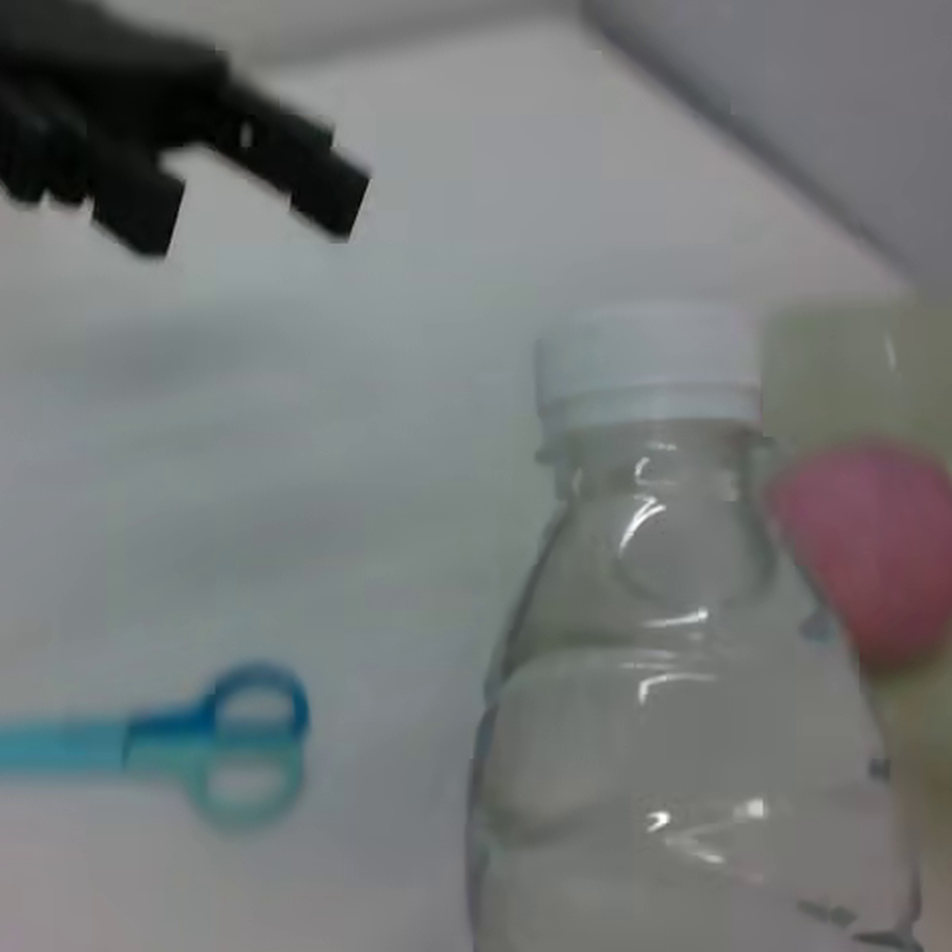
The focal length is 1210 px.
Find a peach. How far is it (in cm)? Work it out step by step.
Pixel: (868, 540)
Endpoints: (832, 449), (949, 635)
Apparent size = sqrt((949 - 832)^2 + (635 - 449)^2) = 220 px
True size ≈ 6.4 cm
Distance from the camera = focal length * true size / apparent size = 1210 * 6.4 / 220 = 35.2 cm
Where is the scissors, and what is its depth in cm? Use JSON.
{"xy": [133, 741], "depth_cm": 37.3}
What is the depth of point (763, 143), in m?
0.641
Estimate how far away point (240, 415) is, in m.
0.504
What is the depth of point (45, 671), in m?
0.406
